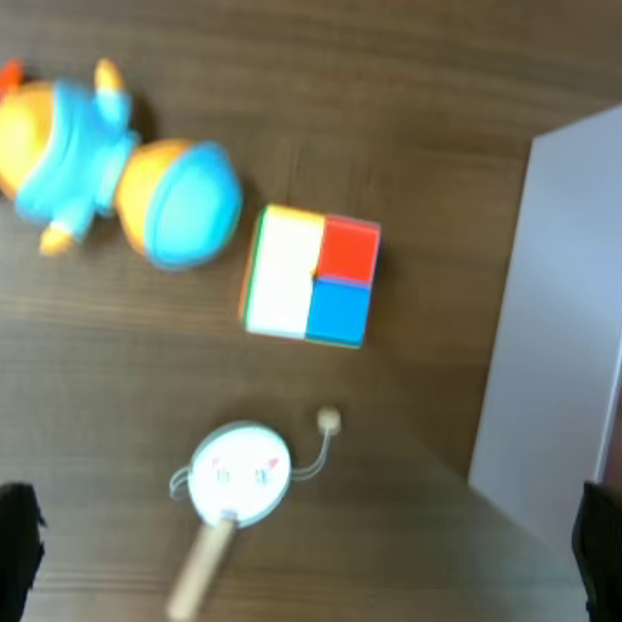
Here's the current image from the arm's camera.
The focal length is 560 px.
Prompt: How wide is the two-by-two puzzle cube, for grasping purposes?
Response: 0.051 meters

